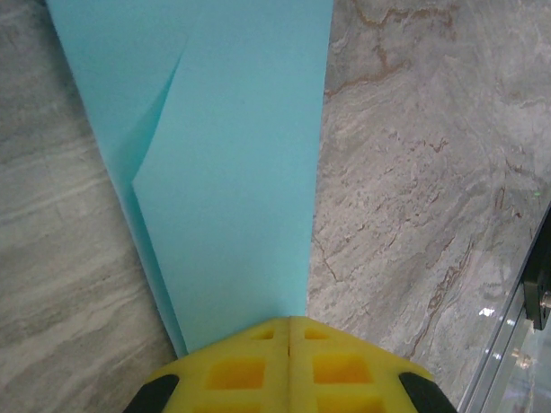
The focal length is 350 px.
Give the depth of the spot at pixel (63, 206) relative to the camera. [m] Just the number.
0.058
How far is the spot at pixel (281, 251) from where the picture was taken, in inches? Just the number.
3.5
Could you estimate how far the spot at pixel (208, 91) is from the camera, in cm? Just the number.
7.1
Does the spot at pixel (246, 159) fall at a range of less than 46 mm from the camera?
Nope.
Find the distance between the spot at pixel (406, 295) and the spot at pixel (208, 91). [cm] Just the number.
11.3
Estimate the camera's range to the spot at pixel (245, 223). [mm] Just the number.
81
